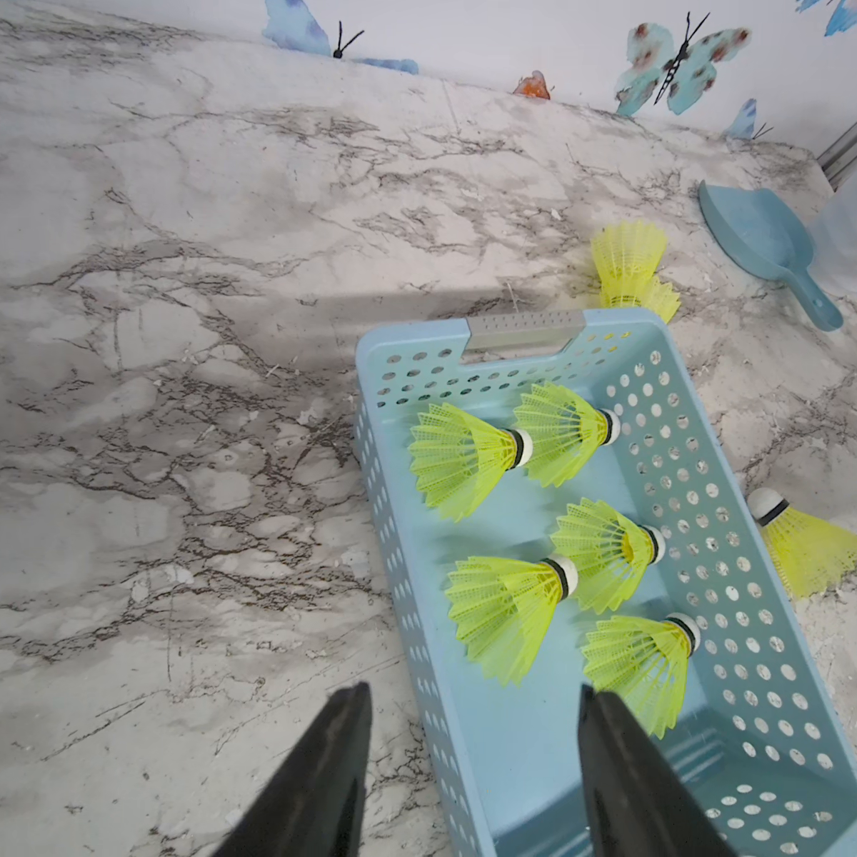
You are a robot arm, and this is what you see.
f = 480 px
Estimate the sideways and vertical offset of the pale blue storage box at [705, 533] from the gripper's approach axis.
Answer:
Shift 0.150 m to the right and 0.103 m down.
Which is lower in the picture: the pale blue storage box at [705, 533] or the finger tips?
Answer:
In the picture, the finger tips appear lower than the pale blue storage box at [705, 533].
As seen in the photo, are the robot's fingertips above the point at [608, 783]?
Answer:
Yes.
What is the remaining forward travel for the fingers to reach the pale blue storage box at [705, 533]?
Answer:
Something like 0.186 m.
